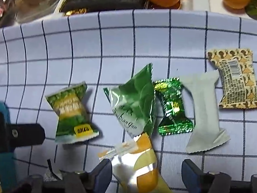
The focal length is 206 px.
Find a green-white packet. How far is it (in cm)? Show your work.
Position in the image: (134, 103)
Edges: (128, 81), (153, 127)
Apparent size = sqrt((153 - 128)**2 + (127 - 81)**2) = 52 px
True size ~ 4.9 cm
Distance = focal length * true size / apparent size = 206 * 4.9 / 52 = 19.4 cm
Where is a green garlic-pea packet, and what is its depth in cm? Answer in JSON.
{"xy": [71, 111], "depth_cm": 20.9}
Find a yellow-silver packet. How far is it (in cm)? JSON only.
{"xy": [143, 177], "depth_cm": 18.2}
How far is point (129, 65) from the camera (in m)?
0.236
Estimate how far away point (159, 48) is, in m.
0.230
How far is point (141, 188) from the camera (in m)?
0.181
